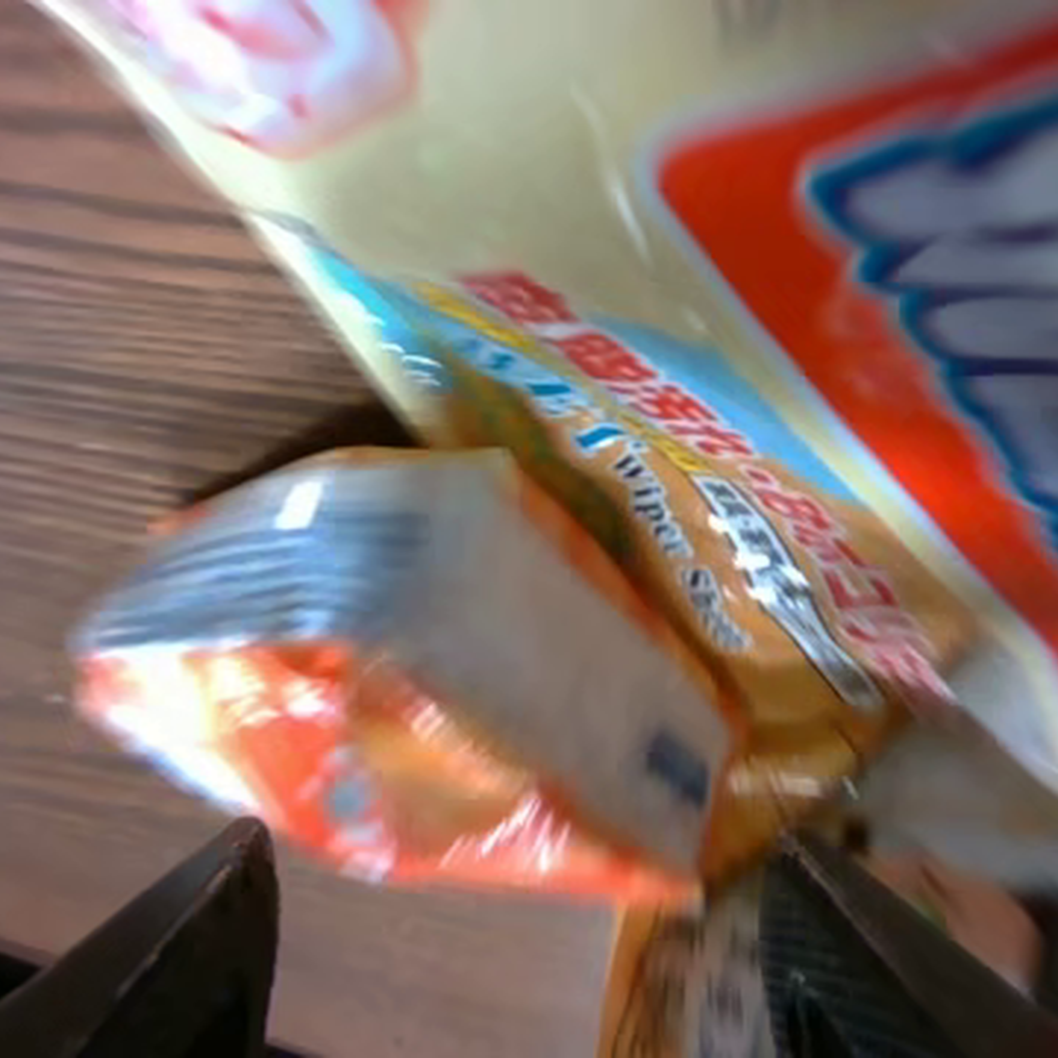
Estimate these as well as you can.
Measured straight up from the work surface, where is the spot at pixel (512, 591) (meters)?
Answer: It's 0.023 meters up.
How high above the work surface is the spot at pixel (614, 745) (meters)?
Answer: It's 0.028 meters up.
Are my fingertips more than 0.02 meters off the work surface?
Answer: yes
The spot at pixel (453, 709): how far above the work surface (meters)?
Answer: It's 0.034 meters up.
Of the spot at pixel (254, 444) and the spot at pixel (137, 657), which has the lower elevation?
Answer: It's the spot at pixel (254, 444).
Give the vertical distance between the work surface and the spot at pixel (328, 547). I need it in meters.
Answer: Its height is 0.021 meters.
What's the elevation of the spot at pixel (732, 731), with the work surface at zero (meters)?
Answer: Its height is 0.016 meters.
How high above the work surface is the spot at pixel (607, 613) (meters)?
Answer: Its height is 0.017 meters.
